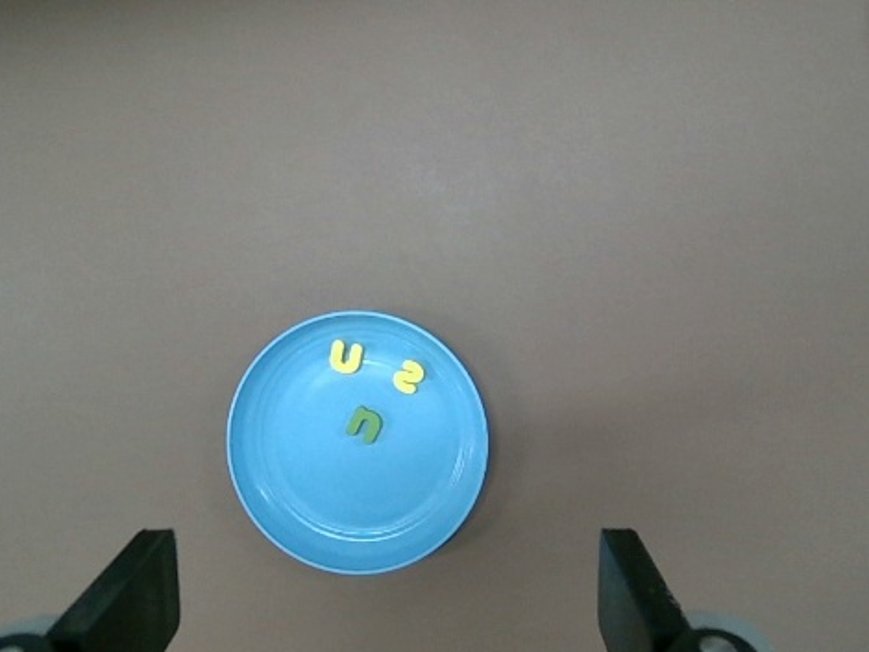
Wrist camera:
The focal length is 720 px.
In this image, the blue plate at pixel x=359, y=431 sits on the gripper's left.
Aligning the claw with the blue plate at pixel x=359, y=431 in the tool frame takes 2.0 inches to the left and 3.7 inches down.
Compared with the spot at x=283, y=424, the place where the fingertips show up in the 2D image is lower.
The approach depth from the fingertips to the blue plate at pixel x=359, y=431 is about 15.1 inches.
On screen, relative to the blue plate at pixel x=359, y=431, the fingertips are lower.
